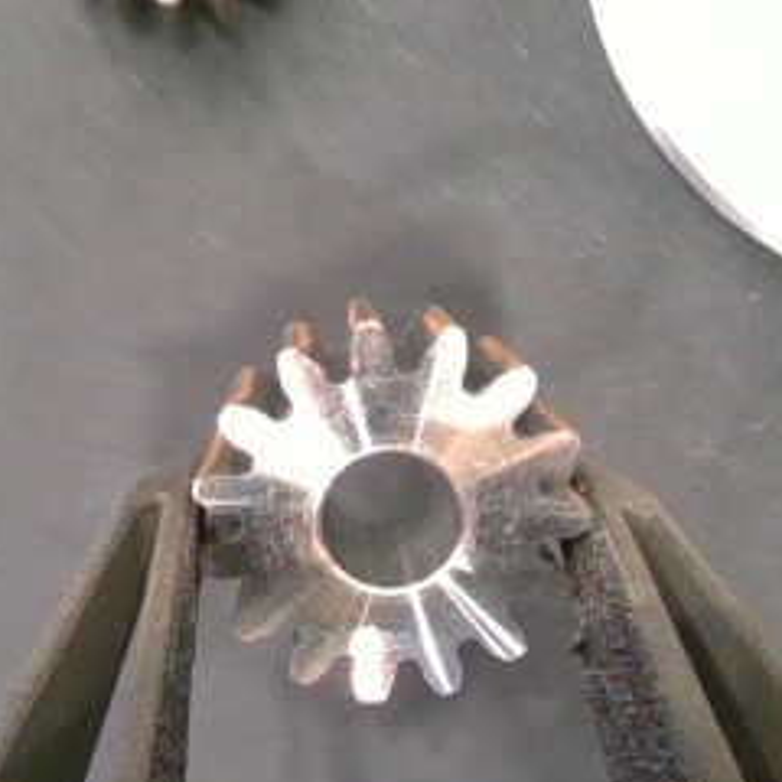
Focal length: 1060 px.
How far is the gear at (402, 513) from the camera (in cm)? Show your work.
Actual size ~ 4.1 cm
Edges: (219, 415), (555, 595)
Apparent size = sqrt((555 - 219)**2 + (595 - 415)**2) = 381 px
Depth = focal length * actual size / apparent size = 1060 * 4.1 / 381 = 11.4 cm
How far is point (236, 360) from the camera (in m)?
0.183
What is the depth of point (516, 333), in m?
0.183
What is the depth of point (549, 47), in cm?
17.4
